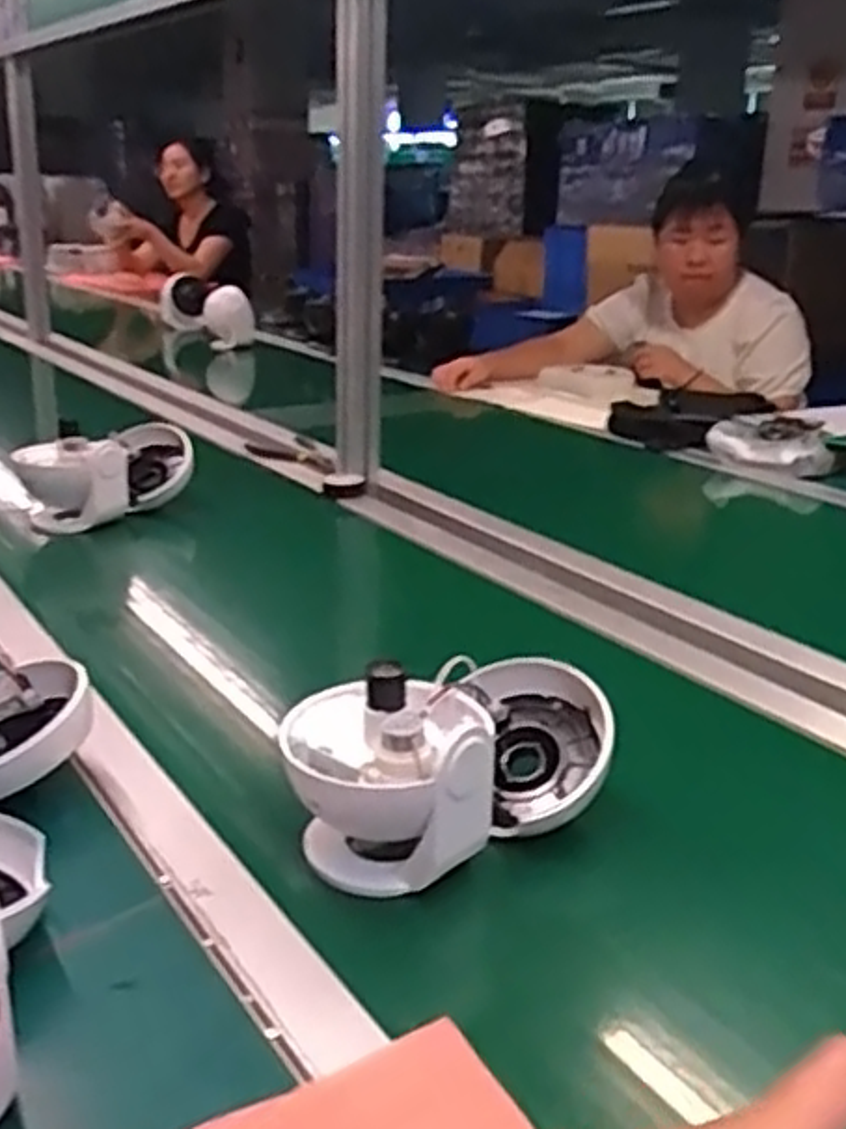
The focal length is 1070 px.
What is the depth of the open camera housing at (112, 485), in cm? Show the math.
Opposite edges: (24, 487), (194, 451)
Physical size ≈ 19.7 cm
Size in the image = √((194 - 24)² + (487 - 451)²) = 174 px
Distance = focal length · physical size / size in the image = 1070 · 19.7 / 174 = 121.1 cm
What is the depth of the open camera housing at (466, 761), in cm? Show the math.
Opposite edges: (301, 849), (613, 709)
Physical size ≈ 20.1 cm
Size in the image = √((613 - 301)² + (849 - 709)²) = 342 px
Distance = focal length · physical size / size in the image = 1070 · 20.1 / 342 = 62.9 cm
